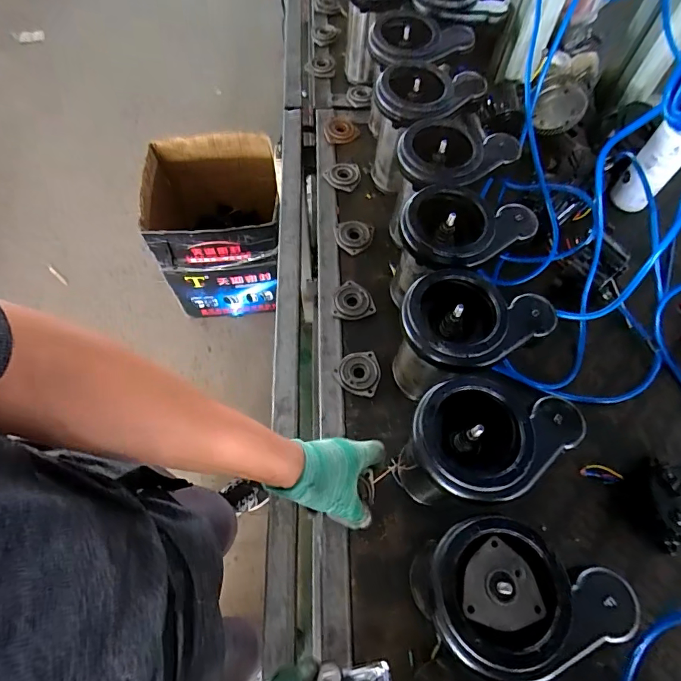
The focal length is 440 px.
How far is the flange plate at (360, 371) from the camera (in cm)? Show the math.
Opposite edges: (334, 374), (381, 374)
Physical size: about 6.9 cm
Apparent size = 381 - 334 = 47 px
Depth = focal length * physical size / apparent size = 440 * 6.9 / 47 = 64.6 cm
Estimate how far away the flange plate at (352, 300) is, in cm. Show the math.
Opposite edges: (333, 309), (376, 309)
Physical size: about 6.8 cm
Apparent size = 376 - 333 = 43 px
Depth = focal length * physical size / apparent size = 440 * 6.8 / 43 = 69.6 cm
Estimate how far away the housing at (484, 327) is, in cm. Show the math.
Opposite edges: (394, 379), (553, 306)
Physical size: about 22.7 cm
Apparent size = sqrt((553 - 394)^2 + (379 - 306)^2) = 175 px
Depth = focal length * physical size / apparent size = 440 * 22.7 / 175 = 57.1 cm
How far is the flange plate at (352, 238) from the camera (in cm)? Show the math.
Opposite edges: (334, 234), (373, 234)
Physical size: about 6.8 cm
Apparent size = 373 - 334 = 39 px
Depth = focal length * physical size / apparent size = 440 * 6.8 / 39 = 76.7 cm
